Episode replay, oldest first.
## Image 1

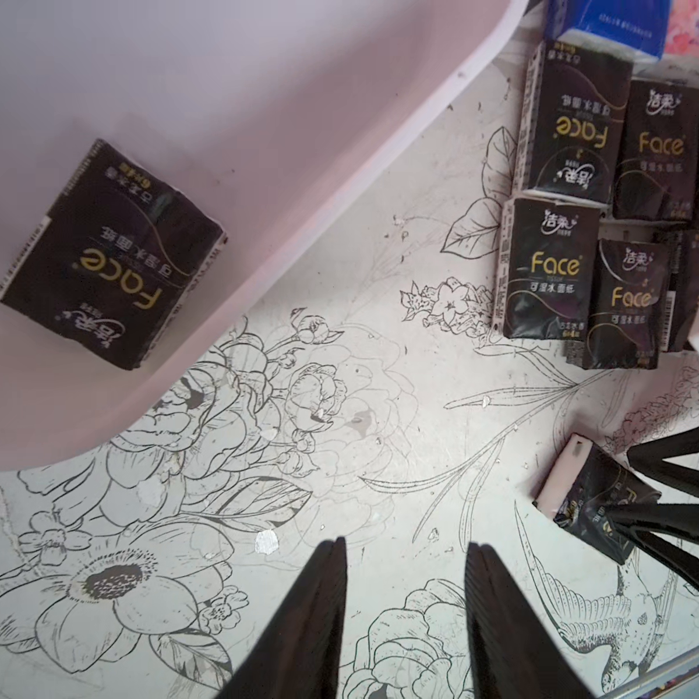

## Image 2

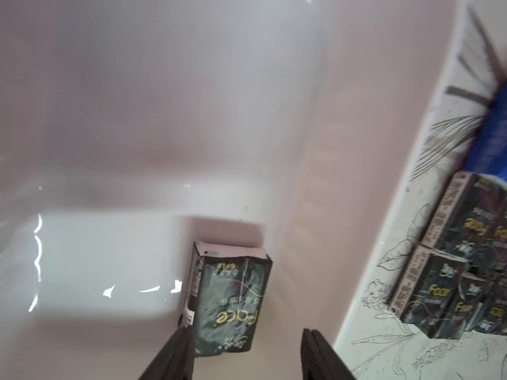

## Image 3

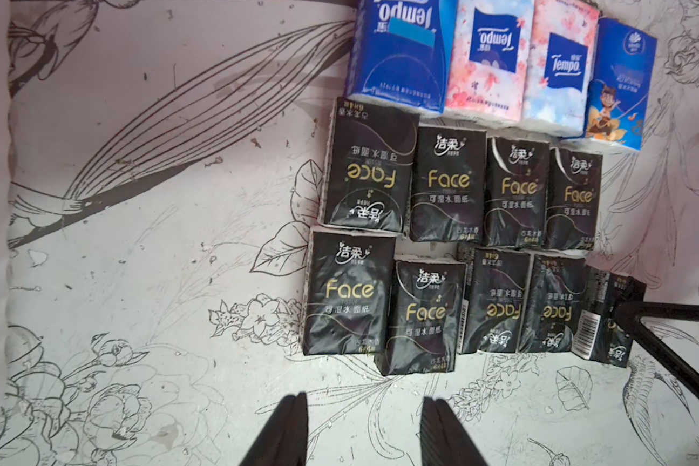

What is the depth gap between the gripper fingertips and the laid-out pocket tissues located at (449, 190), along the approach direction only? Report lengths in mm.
128 millimetres
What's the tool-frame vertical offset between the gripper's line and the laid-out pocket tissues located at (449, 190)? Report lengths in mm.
up by 5 millimetres
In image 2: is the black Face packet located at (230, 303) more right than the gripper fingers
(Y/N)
N
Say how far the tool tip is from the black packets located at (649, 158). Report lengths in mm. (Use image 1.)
206 millimetres
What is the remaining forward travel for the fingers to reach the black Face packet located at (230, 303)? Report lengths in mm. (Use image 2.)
38 millimetres
